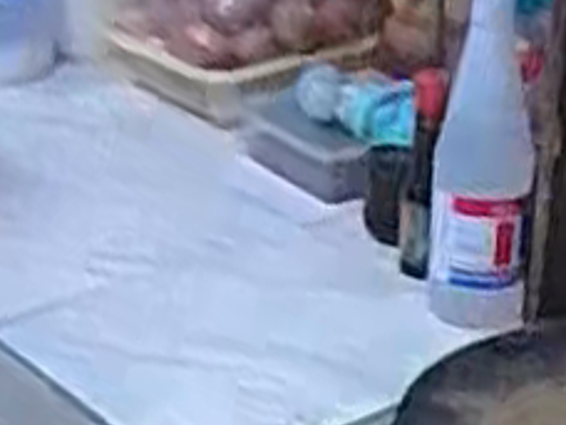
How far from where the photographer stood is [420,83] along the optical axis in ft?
3.76

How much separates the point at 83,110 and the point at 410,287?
48.8 centimetres

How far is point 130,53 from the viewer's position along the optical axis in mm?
1496

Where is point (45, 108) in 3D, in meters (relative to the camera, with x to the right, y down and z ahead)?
(-0.226, -0.099, 1.566)

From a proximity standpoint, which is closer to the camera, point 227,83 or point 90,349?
point 90,349

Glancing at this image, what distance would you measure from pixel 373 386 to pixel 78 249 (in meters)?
0.31

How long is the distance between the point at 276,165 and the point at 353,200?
113mm

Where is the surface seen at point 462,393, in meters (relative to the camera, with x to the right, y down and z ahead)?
(0.110, 0.111, 0.988)

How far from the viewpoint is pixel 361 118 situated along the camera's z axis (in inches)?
49.00

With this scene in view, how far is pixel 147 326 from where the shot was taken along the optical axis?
1169 mm

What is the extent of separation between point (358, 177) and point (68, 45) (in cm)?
43.2

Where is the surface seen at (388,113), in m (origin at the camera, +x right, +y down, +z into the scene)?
(0.078, -0.073, 1.203)

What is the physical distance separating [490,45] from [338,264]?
0.26 metres

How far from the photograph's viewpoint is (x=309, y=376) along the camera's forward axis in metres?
1.09

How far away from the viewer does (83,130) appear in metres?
1.54

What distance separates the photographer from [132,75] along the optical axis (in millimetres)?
1502

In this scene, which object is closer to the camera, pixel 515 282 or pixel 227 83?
pixel 515 282

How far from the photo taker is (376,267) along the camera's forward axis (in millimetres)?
1211

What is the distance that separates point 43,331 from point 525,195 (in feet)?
1.15

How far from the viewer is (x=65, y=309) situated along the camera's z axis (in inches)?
46.43
